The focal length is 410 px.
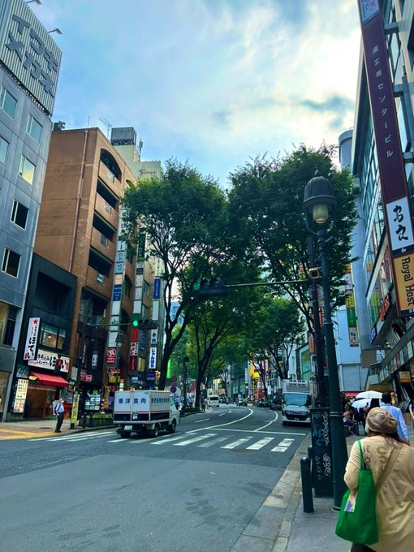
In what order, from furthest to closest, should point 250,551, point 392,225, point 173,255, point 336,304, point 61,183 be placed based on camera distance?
point 61,183
point 173,255
point 336,304
point 392,225
point 250,551

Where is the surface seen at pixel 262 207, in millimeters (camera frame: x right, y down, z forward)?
(3176, -3918, 23344)

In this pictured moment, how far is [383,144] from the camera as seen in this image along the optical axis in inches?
660

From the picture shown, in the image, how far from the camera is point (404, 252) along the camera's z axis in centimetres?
1545

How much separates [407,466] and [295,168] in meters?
20.6

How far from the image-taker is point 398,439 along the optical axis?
329 cm

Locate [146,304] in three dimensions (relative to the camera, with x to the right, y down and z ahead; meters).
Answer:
(-7.61, 3.63, 51.44)

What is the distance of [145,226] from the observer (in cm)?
2942

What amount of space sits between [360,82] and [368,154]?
521 cm

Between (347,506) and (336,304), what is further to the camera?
(336,304)

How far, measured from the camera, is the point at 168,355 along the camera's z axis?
28.9 meters

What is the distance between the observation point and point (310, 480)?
6.71m

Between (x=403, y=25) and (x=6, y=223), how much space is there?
23.9 metres

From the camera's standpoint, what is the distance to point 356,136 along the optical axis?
105 feet

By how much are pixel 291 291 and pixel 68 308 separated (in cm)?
1796

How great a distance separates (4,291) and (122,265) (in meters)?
16.2

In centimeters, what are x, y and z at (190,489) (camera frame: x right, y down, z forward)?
(-34, 442, 845)

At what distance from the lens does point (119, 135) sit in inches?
2379

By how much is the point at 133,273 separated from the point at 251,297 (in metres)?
18.0

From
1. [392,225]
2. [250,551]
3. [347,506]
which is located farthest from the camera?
[392,225]

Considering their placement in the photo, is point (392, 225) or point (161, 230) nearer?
point (392, 225)

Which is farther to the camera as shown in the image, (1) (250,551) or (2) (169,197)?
(2) (169,197)

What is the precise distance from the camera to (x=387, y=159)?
16562 mm
